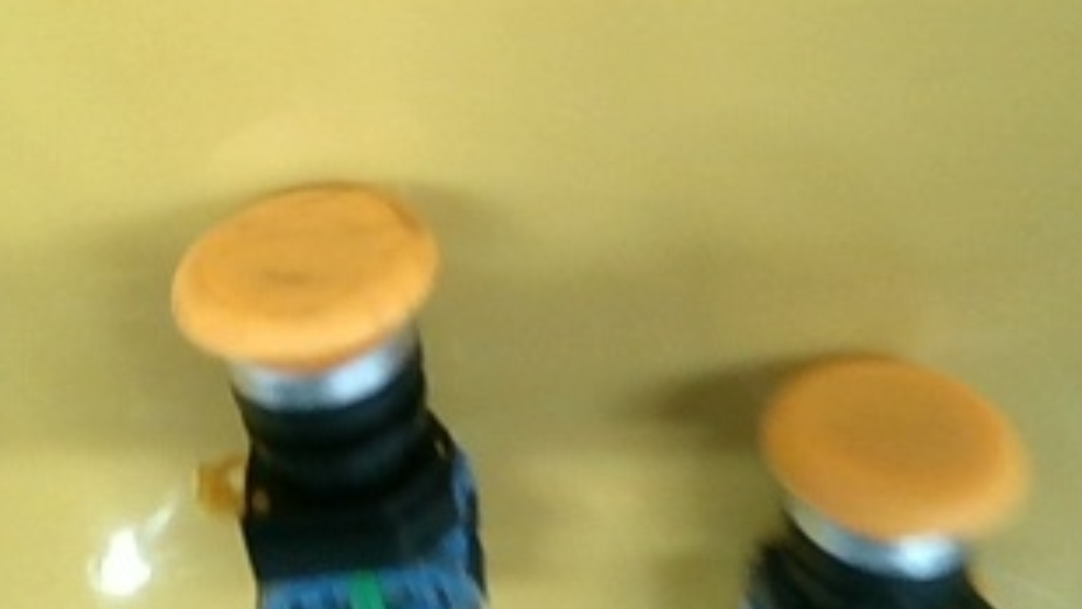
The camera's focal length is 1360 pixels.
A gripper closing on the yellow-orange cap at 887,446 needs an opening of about 39 mm.
